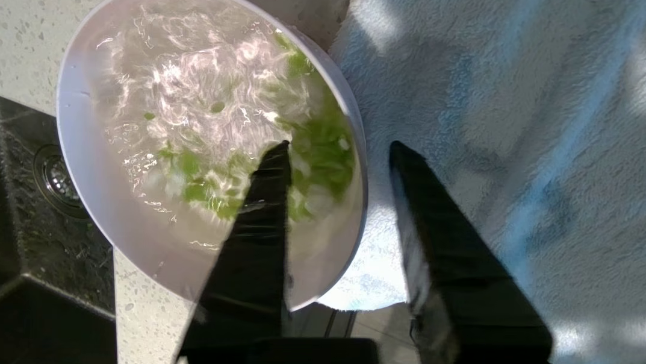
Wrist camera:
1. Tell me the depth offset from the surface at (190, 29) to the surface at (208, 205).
It's 2.7 cm deeper.
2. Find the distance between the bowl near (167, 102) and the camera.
It's 15.1 cm away.
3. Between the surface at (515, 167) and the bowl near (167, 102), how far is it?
roughly 13.3 cm
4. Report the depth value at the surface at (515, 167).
It's about 13.9 cm away.
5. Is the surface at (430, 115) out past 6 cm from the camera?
Yes.
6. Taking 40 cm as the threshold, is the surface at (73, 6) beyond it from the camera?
No.
